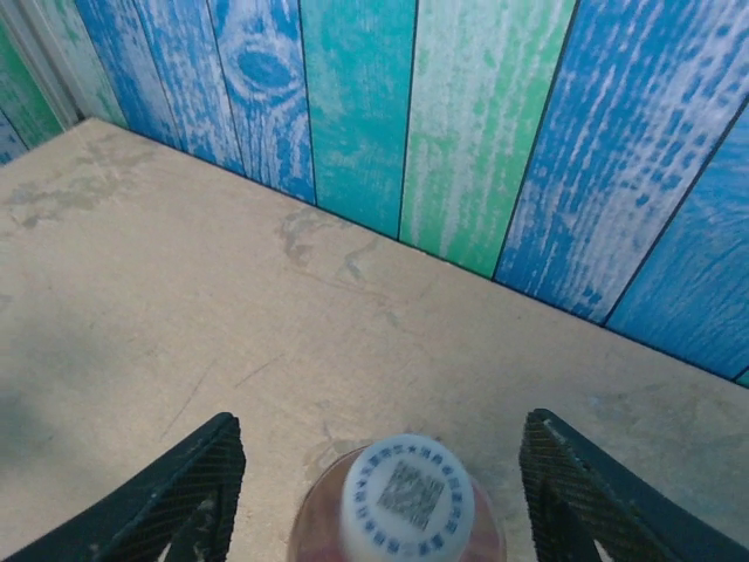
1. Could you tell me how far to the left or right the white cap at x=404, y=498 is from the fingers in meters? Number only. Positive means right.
0.005
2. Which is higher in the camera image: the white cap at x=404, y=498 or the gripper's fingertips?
the gripper's fingertips
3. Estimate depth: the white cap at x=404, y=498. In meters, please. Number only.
0.102
